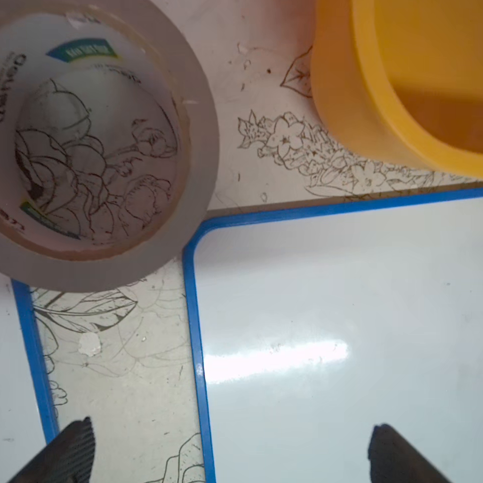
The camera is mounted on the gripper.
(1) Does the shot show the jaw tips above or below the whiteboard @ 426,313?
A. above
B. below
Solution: B
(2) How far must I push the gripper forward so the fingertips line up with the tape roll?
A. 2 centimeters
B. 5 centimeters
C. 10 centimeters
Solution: C
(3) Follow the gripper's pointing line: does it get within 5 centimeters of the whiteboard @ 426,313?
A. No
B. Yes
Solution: A
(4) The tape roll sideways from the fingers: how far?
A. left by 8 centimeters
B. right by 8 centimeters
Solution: A
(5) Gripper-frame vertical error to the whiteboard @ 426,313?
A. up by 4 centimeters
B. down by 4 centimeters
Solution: B
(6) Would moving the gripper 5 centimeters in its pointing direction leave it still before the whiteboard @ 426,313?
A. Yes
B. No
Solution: A
